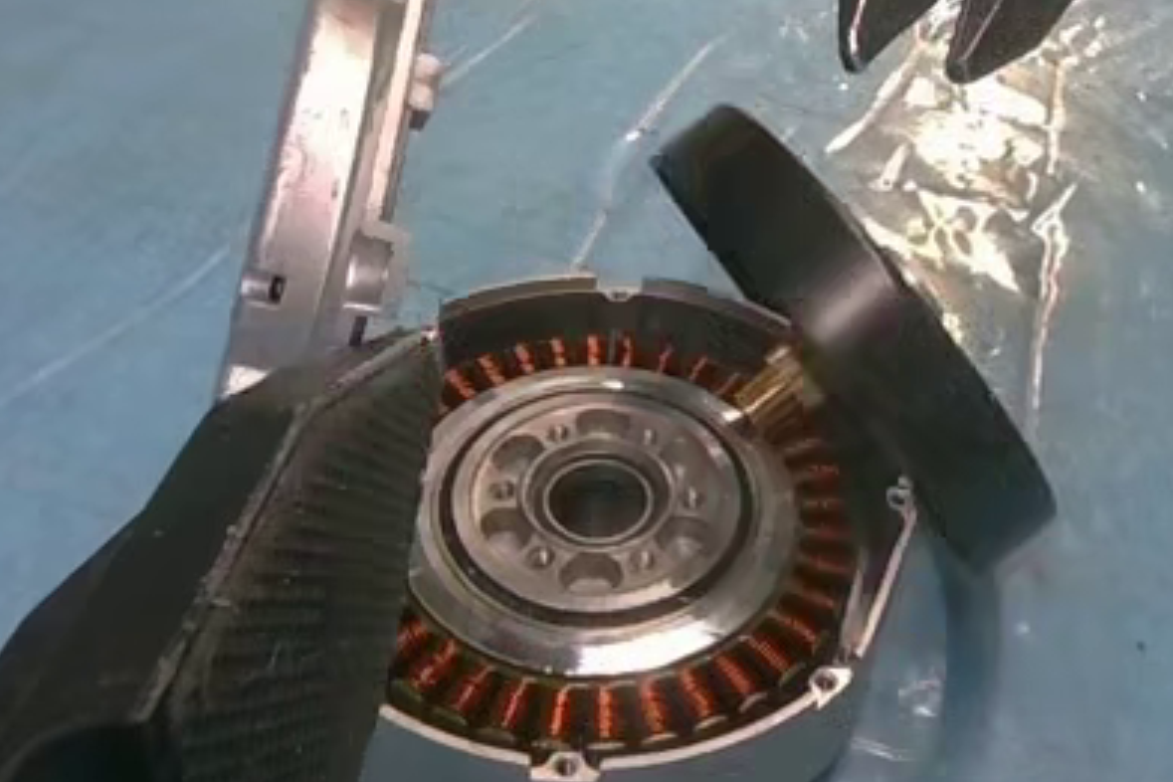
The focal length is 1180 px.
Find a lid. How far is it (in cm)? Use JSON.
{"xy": [798, 252], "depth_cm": 17.6}
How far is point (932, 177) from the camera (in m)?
0.306
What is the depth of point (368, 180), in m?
0.121
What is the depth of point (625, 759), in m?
0.142
